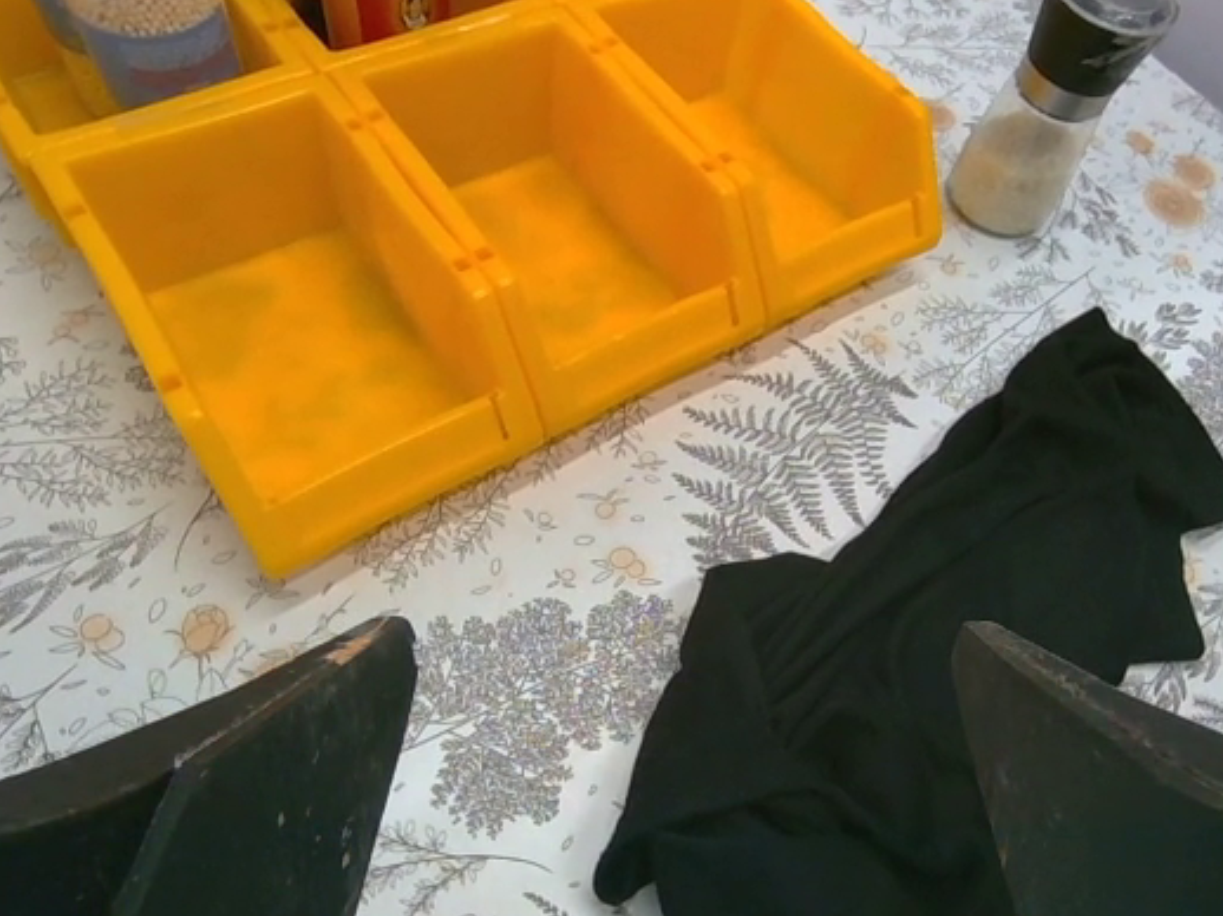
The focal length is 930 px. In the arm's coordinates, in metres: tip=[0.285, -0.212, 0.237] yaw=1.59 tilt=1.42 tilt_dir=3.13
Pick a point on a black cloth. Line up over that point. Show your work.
Black cloth: pixel (808, 827)
Where the gripper would land: (580, 885)
Gap right in the picture ≈ 0.071 m
Gap up in the picture ≈ 0.013 m
Picture right, in the arm's axes = (cos(yaw), sin(yaw)) = (cos(1.59), sin(1.59)) = (-0.019, 1.000)
Picture up, in the arm's axes = (-sin(yaw), cos(yaw)) = (-1.000, -0.019)
Move = gap right × picture right + gap up × picture up = 0.071 × (-0.019, 1.000) + 0.013 × (-1.000, -0.019) = (-0.014, 0.071) m
Target = tip + move = (0.285, -0.212) + (-0.014, 0.071) = (0.271, -0.141) m
Length of the move = √((-0.014)² + 0.071²) = 0.072 m
Lined up before moving (within 0.02 m)? 0.072 ≥ 0.02, so no
